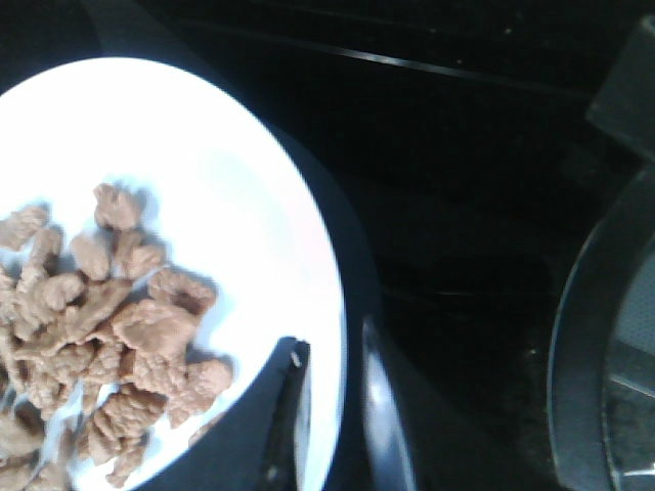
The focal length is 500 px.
**Question:** Left or right of the gripper: the meat located at [117, 210]?
**Answer:** Left

**Question:** vertical offset of the meat located at [117, 210] from the tool axis in the end effector's frame?
**Answer:** Up: 1.6 centimetres

**Question:** Along the approach axis only, how far from the fingertips to the meat located at [117, 210]?
**Answer:** 7.3 centimetres

